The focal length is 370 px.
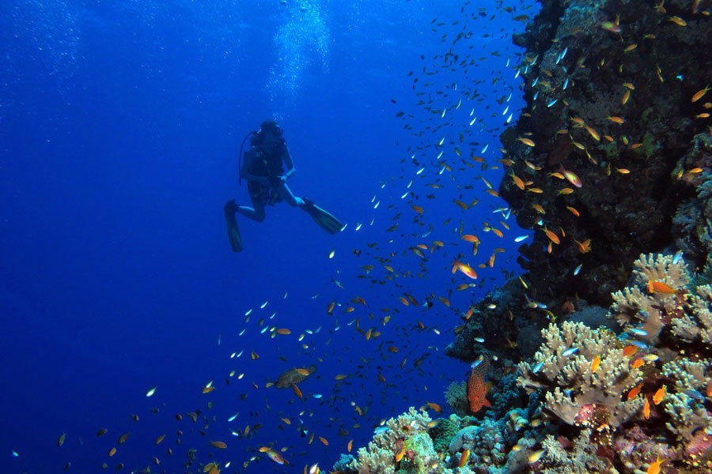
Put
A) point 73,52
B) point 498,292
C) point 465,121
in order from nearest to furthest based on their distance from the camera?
point 498,292, point 73,52, point 465,121

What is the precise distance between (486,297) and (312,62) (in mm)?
44328

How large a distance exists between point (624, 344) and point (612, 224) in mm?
4108

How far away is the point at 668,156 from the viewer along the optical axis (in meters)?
6.43

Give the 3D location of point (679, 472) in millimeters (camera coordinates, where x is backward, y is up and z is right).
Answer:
(-2377, -1518, 2082)

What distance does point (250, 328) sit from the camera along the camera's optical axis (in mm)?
79500

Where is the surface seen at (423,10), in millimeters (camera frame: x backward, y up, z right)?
(-32219, 19743, 5892)

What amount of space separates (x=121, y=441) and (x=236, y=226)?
10742 mm

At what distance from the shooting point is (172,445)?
174 feet

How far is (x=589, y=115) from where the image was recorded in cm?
698

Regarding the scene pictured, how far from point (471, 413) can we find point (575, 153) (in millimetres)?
5274

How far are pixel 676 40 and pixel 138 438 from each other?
221 ft

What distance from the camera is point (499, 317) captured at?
324 inches

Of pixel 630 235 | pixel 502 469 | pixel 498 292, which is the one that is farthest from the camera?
pixel 498 292

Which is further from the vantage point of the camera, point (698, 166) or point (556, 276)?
point (556, 276)

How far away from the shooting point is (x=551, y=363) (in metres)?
3.23

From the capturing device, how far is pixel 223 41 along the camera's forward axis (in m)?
38.4

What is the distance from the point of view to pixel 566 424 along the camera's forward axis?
308 cm

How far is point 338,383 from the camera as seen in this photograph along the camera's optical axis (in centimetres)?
908

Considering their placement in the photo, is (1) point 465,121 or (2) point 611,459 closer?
(2) point 611,459

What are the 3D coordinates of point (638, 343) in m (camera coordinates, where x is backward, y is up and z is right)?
(-3.05, -0.88, 2.33)

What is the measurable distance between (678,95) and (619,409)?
6.44 metres
